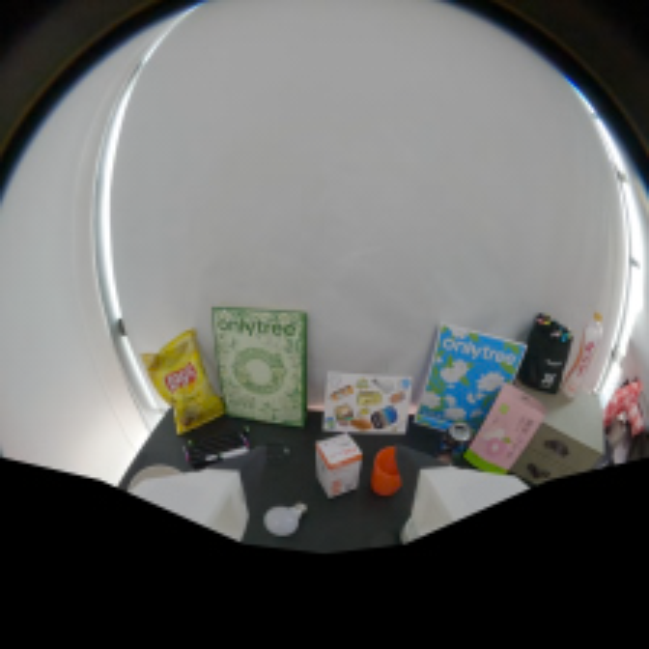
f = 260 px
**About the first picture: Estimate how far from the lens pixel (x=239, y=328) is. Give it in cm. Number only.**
51.5

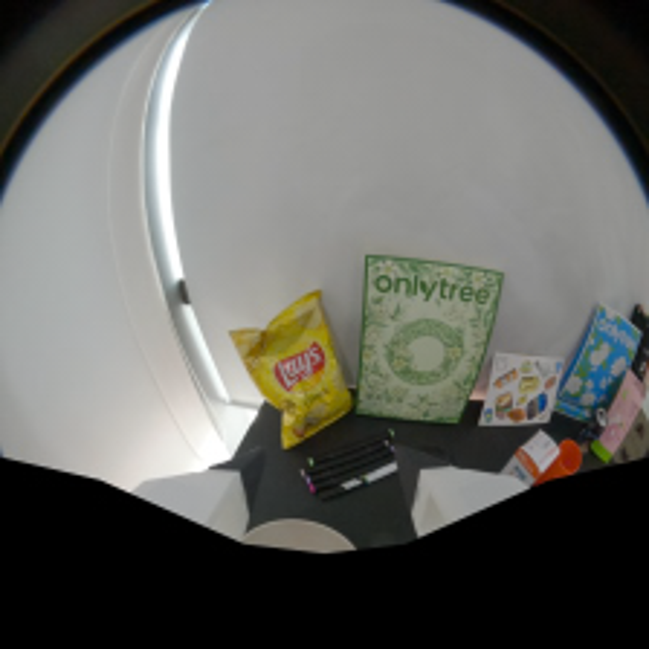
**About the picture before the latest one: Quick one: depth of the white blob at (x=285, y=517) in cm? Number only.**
32.4

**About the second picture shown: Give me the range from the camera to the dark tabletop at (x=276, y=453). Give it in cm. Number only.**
38.6

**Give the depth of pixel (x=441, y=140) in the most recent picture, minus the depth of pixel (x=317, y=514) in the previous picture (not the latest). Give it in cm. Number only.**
-14.6

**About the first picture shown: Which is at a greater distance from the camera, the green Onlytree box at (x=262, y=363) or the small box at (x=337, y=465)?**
green Onlytree box

